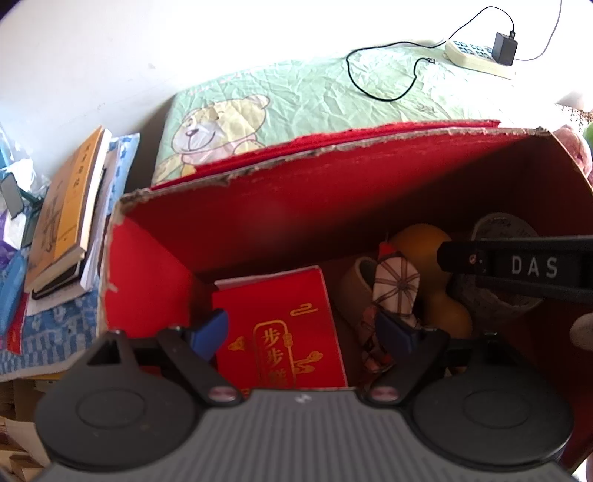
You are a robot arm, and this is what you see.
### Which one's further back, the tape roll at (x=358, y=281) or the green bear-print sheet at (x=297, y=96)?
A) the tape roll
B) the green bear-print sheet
B)

